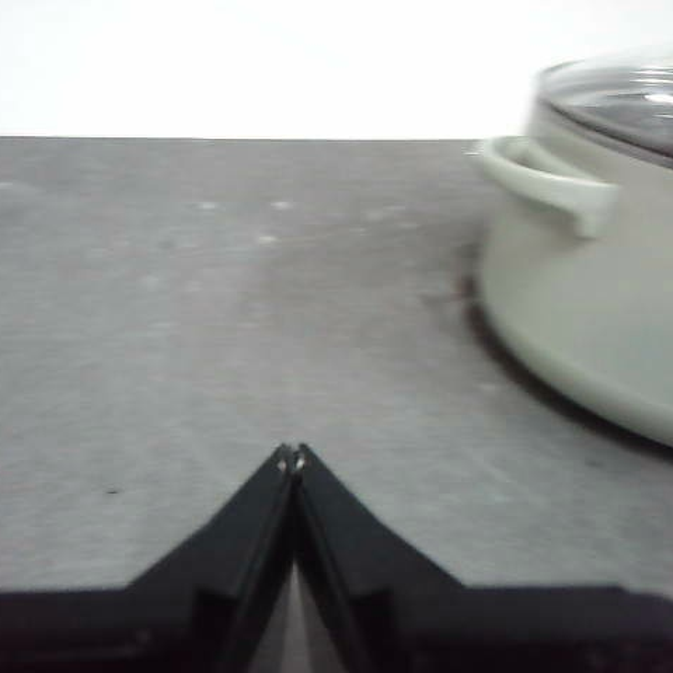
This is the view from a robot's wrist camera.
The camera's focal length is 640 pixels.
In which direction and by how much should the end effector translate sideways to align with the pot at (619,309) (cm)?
14.0 cm right
